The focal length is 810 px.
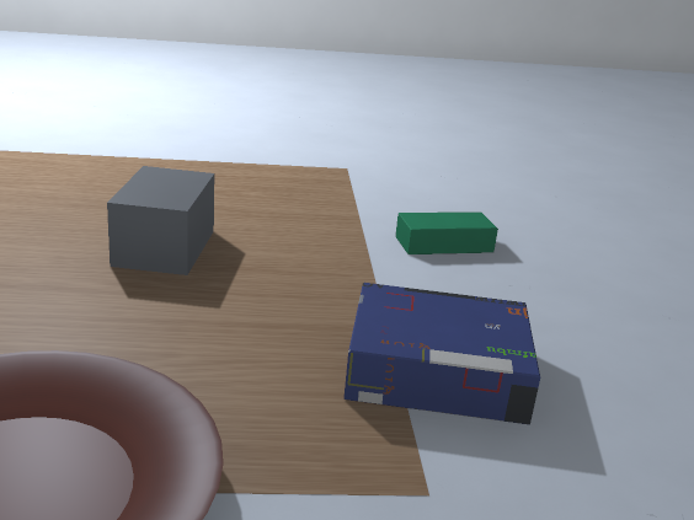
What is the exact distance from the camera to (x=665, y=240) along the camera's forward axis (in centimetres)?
62.1

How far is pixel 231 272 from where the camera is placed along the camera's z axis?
0.509 metres

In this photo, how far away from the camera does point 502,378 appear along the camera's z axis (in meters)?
0.379

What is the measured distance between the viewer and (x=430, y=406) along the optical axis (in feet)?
1.279

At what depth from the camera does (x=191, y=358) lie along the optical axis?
16.39 inches

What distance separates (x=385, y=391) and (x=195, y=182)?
0.703ft

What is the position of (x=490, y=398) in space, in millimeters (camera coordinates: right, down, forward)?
(68, 66, 384)

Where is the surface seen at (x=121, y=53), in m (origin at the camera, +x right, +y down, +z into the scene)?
(-0.297, -0.272, 1.062)

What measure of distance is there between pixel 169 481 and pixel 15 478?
2.45 inches

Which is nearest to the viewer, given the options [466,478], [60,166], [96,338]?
[466,478]

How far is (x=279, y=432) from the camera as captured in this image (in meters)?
0.367

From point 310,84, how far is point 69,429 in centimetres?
70.9

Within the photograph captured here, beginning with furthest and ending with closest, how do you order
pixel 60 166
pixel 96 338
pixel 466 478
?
pixel 60 166
pixel 96 338
pixel 466 478

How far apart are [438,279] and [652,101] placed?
26.44 inches

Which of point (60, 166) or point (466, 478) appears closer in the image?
point (466, 478)

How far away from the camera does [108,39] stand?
44.71 inches

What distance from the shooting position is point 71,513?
0.305m

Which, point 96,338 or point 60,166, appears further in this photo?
point 60,166

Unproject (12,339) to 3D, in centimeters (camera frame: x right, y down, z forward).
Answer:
(-17.3, 4.2, 41.7)

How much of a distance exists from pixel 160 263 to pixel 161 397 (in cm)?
15.4

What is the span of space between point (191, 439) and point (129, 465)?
2.7 centimetres

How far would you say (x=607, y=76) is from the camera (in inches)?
46.72
